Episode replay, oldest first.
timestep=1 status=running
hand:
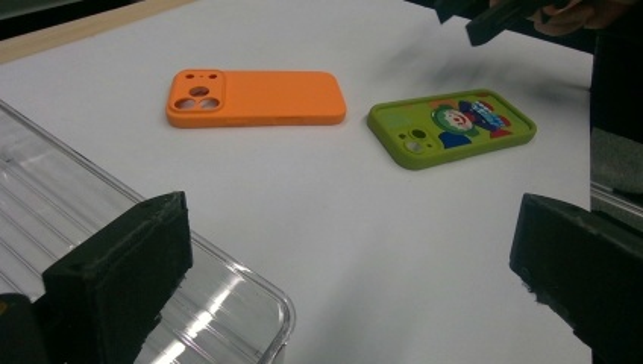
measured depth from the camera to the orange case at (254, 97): 28.9 centimetres
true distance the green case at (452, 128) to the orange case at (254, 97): 17.8 centimetres
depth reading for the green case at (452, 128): 29.2 centimetres
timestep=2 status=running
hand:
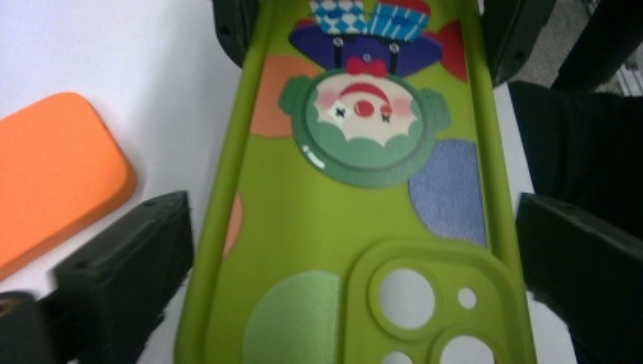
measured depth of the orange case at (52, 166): 16.1 centimetres
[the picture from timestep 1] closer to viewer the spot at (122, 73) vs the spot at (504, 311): The spot at (504, 311)
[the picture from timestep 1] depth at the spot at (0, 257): 18.0 centimetres
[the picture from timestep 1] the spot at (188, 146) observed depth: 25.5 centimetres
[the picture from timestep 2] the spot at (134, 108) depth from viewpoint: 18.8 centimetres
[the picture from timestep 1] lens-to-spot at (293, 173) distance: 24.7 centimetres
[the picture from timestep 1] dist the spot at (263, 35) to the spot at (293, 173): 23.2 centimetres
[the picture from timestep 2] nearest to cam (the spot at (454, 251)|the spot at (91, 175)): The spot at (454, 251)
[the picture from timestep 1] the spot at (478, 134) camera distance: 28.9 centimetres
